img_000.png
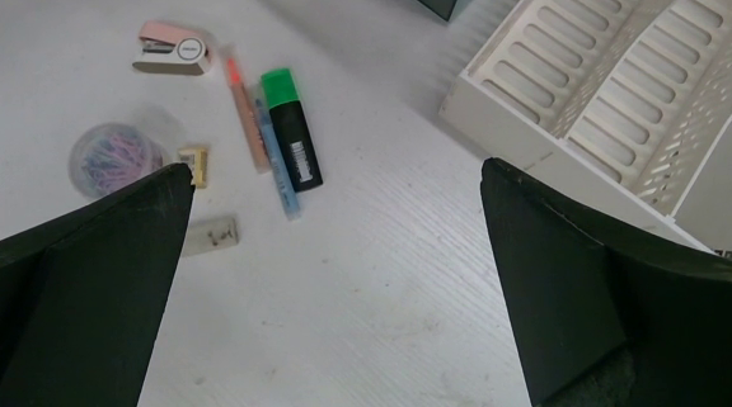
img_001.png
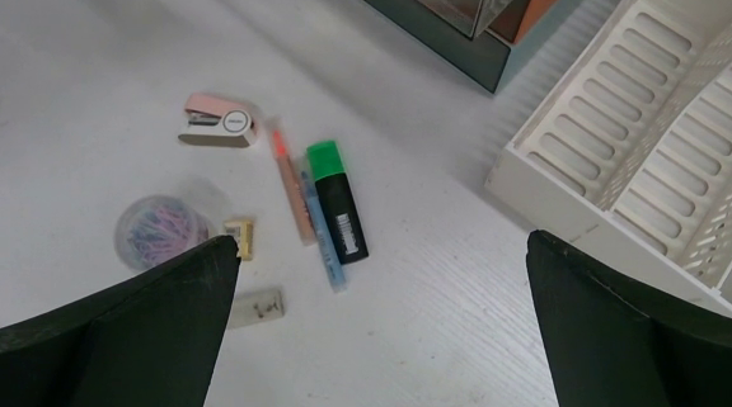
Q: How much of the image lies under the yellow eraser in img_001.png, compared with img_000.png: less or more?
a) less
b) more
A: a
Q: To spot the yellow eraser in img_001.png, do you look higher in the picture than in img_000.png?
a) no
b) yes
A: a
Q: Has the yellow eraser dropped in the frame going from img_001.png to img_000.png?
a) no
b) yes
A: a
